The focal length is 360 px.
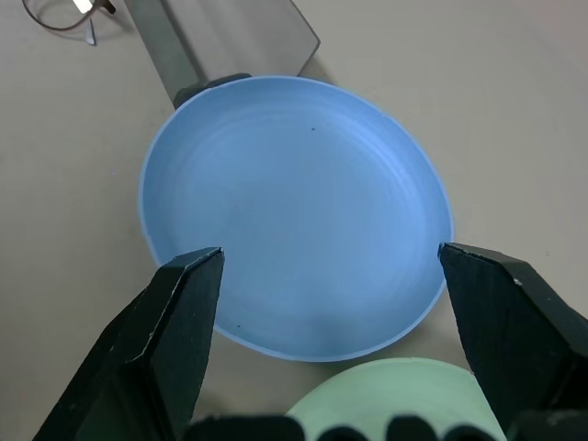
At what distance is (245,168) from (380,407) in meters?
0.15

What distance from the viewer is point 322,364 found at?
0.612 ft

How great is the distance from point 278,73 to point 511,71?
0.800 feet

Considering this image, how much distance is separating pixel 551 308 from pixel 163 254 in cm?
15.2

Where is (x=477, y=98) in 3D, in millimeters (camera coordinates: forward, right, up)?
(319, 167, 107)

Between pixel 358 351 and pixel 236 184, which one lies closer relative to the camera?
pixel 358 351

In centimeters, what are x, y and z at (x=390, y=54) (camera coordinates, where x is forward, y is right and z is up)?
(31.5, 8.9, 14.4)

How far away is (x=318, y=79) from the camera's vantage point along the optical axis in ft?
0.92

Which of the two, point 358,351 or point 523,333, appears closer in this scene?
point 523,333

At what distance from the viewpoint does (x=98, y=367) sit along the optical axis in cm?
5.8

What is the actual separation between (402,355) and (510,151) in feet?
0.67

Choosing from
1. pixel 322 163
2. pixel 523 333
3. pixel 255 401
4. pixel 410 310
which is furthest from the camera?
pixel 322 163

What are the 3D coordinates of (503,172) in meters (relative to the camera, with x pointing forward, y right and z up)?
(0.287, 0.172, 0.038)

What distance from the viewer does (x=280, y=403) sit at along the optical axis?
0.17 m

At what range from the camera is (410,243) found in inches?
9.03

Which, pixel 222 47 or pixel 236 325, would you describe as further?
pixel 222 47

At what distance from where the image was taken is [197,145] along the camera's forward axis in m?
0.21

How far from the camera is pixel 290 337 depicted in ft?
0.59

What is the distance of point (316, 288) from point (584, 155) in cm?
29.2

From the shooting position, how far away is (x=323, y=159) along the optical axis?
24.5 centimetres

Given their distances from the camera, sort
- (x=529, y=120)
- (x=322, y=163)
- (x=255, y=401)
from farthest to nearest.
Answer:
(x=529, y=120) > (x=322, y=163) > (x=255, y=401)

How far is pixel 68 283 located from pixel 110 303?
2.3 cm

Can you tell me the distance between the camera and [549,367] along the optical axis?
6.3 cm
